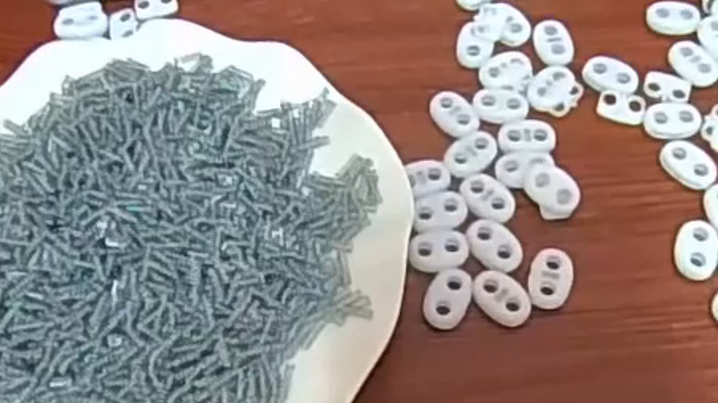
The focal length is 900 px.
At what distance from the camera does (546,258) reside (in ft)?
1.07

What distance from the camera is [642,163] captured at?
348mm

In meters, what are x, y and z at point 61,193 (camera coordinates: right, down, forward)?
(-0.109, -0.003, 0.333)

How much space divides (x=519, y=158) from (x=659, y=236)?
60 mm

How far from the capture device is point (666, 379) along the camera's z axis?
0.31 meters

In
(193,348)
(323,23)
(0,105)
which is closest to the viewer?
(193,348)

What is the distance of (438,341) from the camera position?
1.054 ft

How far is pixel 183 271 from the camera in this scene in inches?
12.54

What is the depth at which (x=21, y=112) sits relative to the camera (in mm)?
351

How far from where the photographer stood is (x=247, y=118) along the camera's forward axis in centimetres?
34.4

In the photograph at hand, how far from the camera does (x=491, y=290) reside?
1.062ft

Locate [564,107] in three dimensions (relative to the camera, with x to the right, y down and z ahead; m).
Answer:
(0.083, -0.038, 0.359)

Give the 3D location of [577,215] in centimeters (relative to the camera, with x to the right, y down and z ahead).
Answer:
(8.3, 0.5, 34.0)

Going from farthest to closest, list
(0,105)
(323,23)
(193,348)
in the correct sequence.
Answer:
(323,23), (0,105), (193,348)

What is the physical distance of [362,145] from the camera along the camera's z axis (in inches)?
13.11

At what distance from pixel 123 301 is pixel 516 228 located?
0.14m

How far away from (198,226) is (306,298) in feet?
0.15

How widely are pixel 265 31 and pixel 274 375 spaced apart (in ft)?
0.54

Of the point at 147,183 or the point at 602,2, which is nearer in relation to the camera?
the point at 147,183

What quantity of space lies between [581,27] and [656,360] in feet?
0.48

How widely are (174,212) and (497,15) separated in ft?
0.52

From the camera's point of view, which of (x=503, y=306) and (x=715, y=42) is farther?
(x=715, y=42)

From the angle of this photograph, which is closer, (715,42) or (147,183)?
(147,183)
